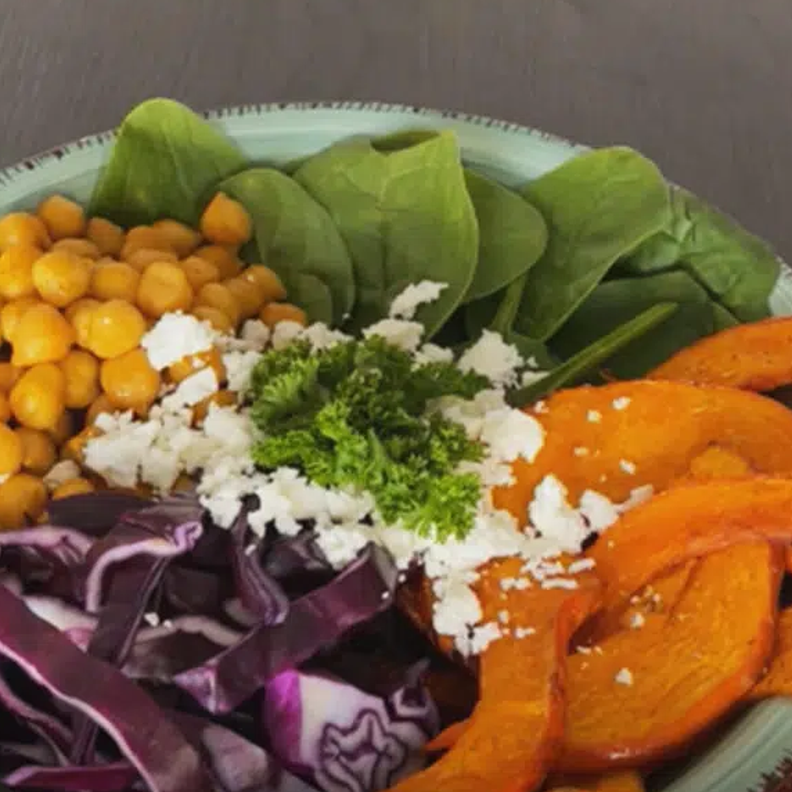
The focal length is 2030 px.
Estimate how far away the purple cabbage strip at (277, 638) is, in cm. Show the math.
Edges: (195, 700), (391, 573)
True span ≈ 4.8 cm
Span in pixels = √((391 - 195)² + (700 - 573)²) = 234 px
Depth = focal length × true span / span in pixels = 2030 × 4.8 / 234 = 41.6 cm
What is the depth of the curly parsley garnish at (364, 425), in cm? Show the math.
Edges: (251, 451), (484, 451)
True span ≈ 5.2 cm
Span in pixels = 484 - 251 = 233 px
Depth = focal length × true span / span in pixels = 2030 × 5.2 / 233 = 45.3 cm
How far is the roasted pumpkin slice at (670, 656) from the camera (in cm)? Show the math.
Edges: (557, 751), (781, 577)
True span ≈ 5.9 cm
Span in pixels = √((781 - 557)² + (751 - 577)²) = 284 px
Depth = focal length × true span / span in pixels = 2030 × 5.9 / 284 = 42.2 cm
